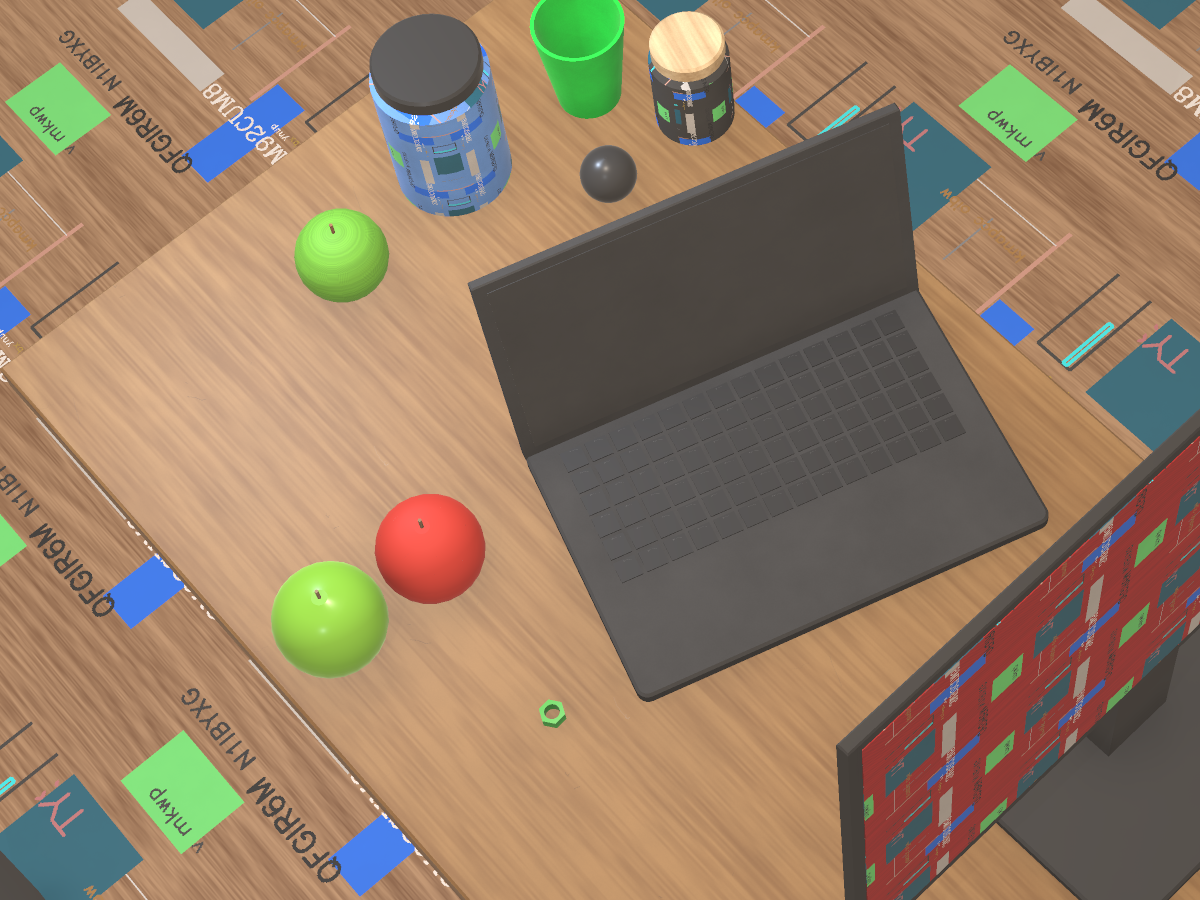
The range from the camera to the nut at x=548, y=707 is 6 feet.
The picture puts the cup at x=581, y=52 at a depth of 6 feet.
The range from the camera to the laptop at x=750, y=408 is 6 feet.
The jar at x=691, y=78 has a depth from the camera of 6 feet.
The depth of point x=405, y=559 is 6 feet.
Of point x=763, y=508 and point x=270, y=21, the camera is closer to point x=763, y=508.
